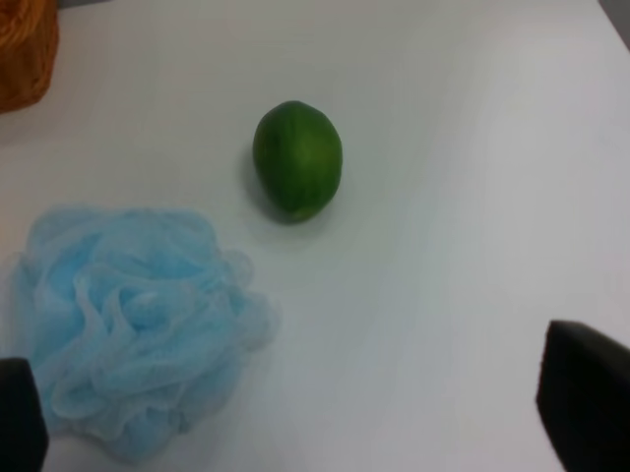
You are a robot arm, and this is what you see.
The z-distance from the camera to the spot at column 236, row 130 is 38.5 cm.
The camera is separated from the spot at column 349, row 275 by 33.5 cm.
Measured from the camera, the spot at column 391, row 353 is 31.1 cm away.
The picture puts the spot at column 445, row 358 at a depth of 31.3 cm.
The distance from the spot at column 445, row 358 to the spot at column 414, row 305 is 3.3 cm.
